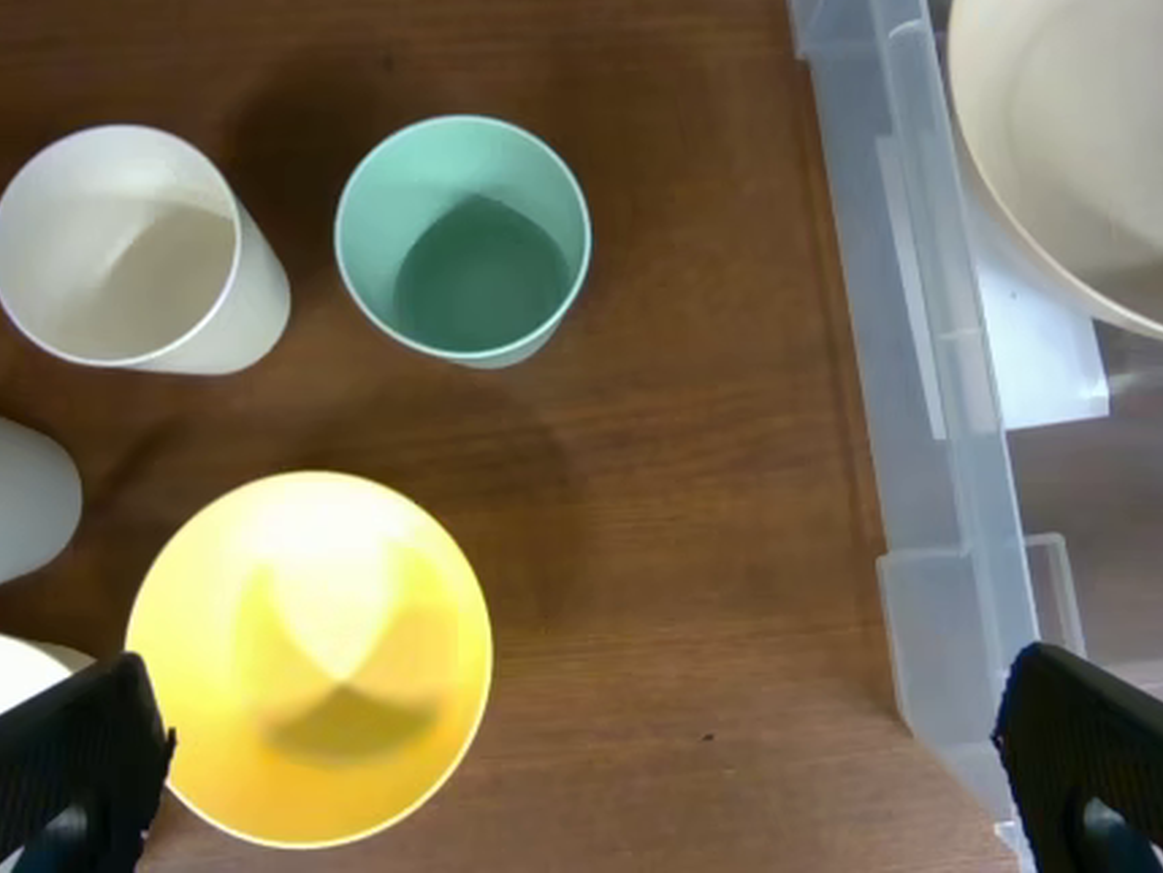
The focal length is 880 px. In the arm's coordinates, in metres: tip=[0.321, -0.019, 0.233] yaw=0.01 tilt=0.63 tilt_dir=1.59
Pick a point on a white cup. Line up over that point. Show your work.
White cup: pixel (139, 280)
Going straight down, the gripper lands at: (591, 584)
Offset right in the image ≈ -0.173 m
Offset up in the image ≈ 0.111 m
Image right, in the arm's axes = (cos(yaw), sin(yaw)) = (cos(0.01), sin(0.01)) = (1.000, 0.010)
Image up, in the arm's axes = (-sin(yaw), cos(yaw)) = (-0.010, 1.000)
Move = offset right × image right + offset up × image up = -0.173 × (1.000, 0.010) + 0.111 × (-0.010, 1.000) = (-0.174, 0.109) m
Target = tip + move = (0.321, -0.019) + (-0.174, 0.109) = (0.147, 0.090) m
Length of the move = √((-0.174)² + 0.109²) = 0.205 m
Lined up before the move (within 0.02 m)? 0.205 ≥ 0.02, so no
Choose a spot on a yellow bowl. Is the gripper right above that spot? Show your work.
Yellow bowl: pixel (307, 619)
Going straight down, the gripper lands at: (591, 584)
Offset right in the image ≈ -0.107 m
Offset up in the image ≈ -0.014 m
Image right, in the arm's axes = (cos(yaw), sin(yaw)) = (cos(0.01), sin(0.01)) = (1.000, 0.010)
Image up, in the arm's axes = (-sin(yaw), cos(yaw)) = (-0.010, 1.000)
Move = offset right × image right + offset up × image up = -0.107 × (1.000, 0.010) + (-0.014) × (-0.010, 1.000) = (-0.107, -0.015) m
Target = tip + move = (0.321, -0.019) + (-0.107, -0.015) = (0.214, -0.034) m
Length of the move = √((-0.107)² + (-0.015)²) = 0.108 m
Lined up (within 0.02 m)? 0.108 ≥ 0.02, so no
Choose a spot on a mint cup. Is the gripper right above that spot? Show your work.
Mint cup: pixel (464, 237)
Going straight down, the gripper lands at: (591, 584)
Offset right in the image ≈ -0.052 m
Offset up in the image ≈ 0.135 m
Image right, in the arm's axes = (cos(yaw), sin(yaw)) = (cos(0.01), sin(0.01)) = (1.000, 0.010)
Image up, in the arm's axes = (-sin(yaw), cos(yaw)) = (-0.010, 1.000)
Move = offset right × image right + offset up × image up = -0.052 × (1.000, 0.010) + 0.135 × (-0.010, 1.000) = (-0.053, 0.134) m
Target = tip + move = (0.321, -0.019) + (-0.053, 0.134) = (0.268, 0.115) m
Length of the move = √((-0.053)² + 0.134²) = 0.144 m
Lined up (within 0.02 m)? 0.144 ≥ 0.02, so no
